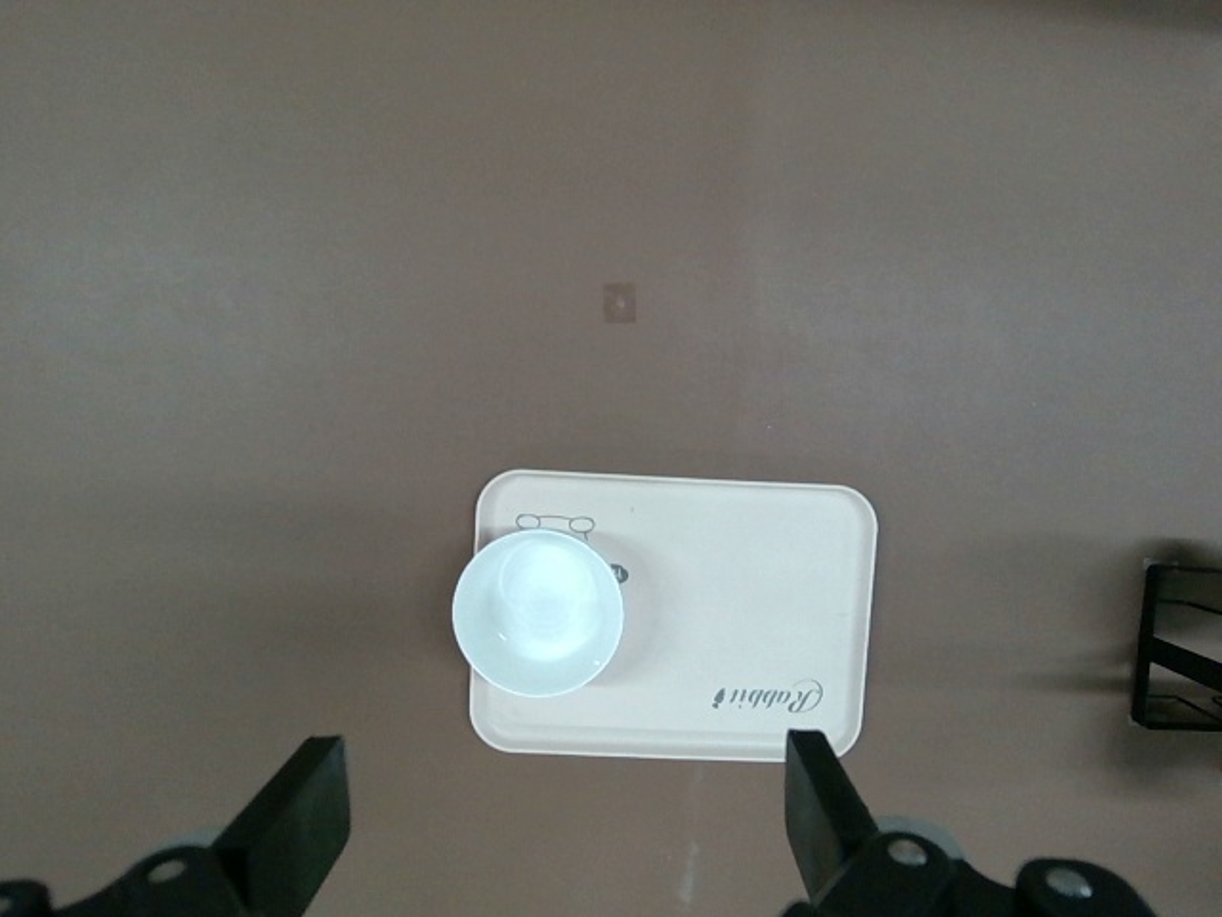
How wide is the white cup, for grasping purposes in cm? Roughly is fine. The real-world width of the white cup is close to 12 centimeters.
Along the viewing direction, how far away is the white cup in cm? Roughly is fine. From the look of it, the white cup is 55 centimeters from the camera.
